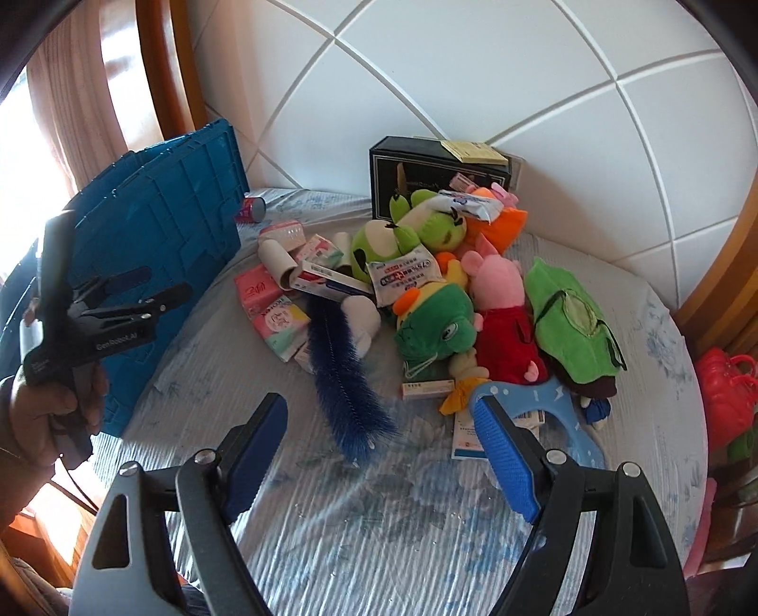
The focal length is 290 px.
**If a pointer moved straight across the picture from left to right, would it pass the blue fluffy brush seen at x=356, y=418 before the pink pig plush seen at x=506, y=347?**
yes

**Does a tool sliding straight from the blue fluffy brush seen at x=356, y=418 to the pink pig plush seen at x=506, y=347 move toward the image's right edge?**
yes

